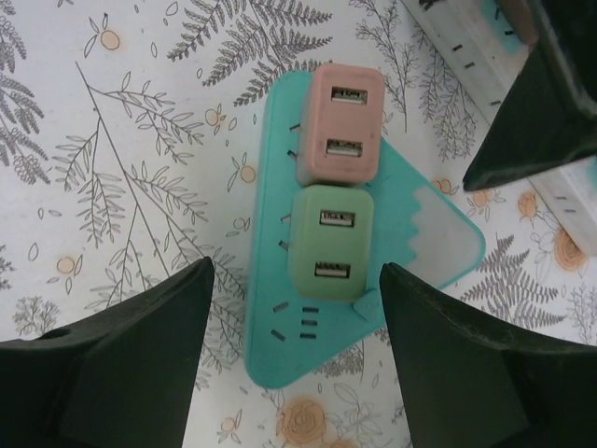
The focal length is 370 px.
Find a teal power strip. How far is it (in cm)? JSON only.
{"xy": [422, 233], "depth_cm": 17.8}
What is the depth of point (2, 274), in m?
0.162
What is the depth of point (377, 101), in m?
0.126
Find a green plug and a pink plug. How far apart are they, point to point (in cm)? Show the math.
Green plug: at (332, 217), depth ~ 12.6 cm
Pink plug: at (342, 109), depth ~ 12.5 cm
Offset across the image ~ 3.7 cm
Depth offset = 12.6 - 12.5 = 0.1 cm
Total distance = sqrt(offset across the image**2 + depth offset**2) = sqrt(3.7**2 + 0.1**2) = 3.7 cm
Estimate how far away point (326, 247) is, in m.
0.125
